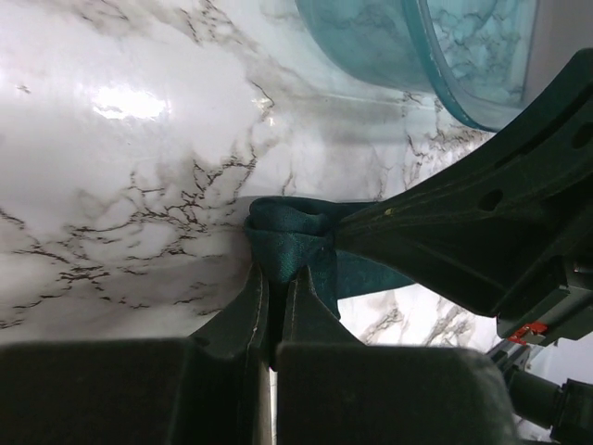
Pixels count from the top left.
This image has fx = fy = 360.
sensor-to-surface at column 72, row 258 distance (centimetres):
12.1
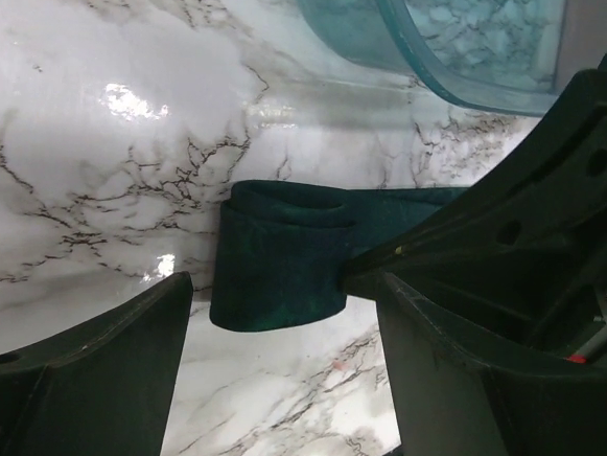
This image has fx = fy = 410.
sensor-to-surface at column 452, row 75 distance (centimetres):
14.9
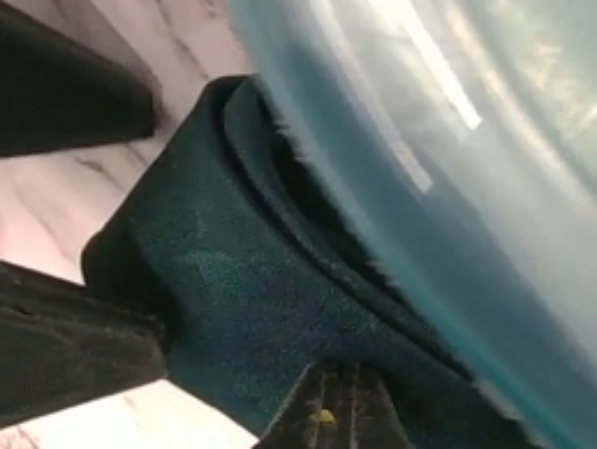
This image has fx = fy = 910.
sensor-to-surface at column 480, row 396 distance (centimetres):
13.9
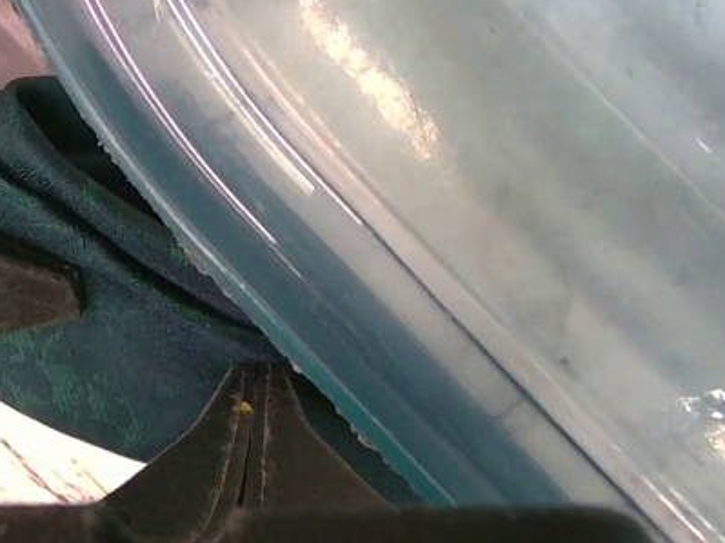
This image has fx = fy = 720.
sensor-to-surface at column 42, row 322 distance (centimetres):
13.0
